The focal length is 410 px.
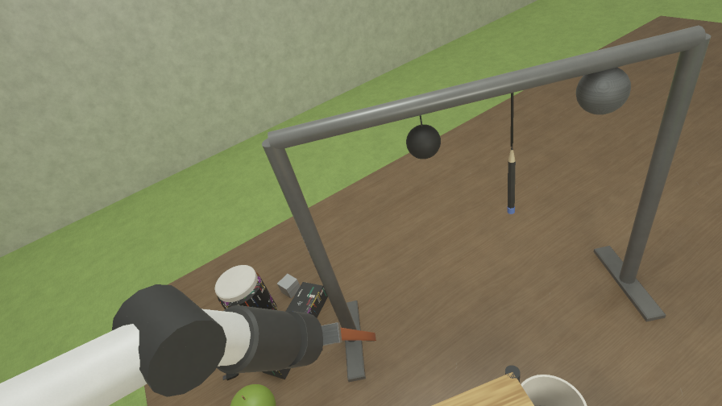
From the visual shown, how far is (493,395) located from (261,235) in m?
0.76

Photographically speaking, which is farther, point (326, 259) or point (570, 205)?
point (570, 205)

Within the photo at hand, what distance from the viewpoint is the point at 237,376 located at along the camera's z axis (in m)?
0.76

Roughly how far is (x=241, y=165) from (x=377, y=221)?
2.04 m

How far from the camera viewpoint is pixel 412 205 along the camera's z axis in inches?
39.87

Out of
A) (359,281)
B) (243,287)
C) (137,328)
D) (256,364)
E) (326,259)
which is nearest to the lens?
(137,328)

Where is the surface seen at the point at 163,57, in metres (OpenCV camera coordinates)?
(-1.238, -0.914, 2.574)

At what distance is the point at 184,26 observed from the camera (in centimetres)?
255.8

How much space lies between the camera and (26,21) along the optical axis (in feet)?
7.11

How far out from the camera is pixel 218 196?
8.452ft

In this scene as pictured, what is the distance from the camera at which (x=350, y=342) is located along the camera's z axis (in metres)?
0.74

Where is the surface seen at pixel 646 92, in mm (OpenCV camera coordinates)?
(811, -314, 1162)

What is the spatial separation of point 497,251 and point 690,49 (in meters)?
0.48

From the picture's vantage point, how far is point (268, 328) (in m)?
0.40

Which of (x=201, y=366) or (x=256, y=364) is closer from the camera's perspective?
(x=201, y=366)

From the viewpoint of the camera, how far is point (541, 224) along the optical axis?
34.39 inches

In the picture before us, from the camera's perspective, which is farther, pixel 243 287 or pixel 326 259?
pixel 243 287

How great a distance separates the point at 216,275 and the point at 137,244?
1.70 m

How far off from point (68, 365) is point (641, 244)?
29.30 inches

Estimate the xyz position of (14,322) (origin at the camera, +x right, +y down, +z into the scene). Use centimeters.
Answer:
(-177.4, 61.2, 209.4)

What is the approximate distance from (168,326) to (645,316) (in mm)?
709

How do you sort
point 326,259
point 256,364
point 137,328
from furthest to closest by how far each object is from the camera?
1. point 326,259
2. point 256,364
3. point 137,328

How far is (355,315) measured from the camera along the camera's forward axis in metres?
0.79
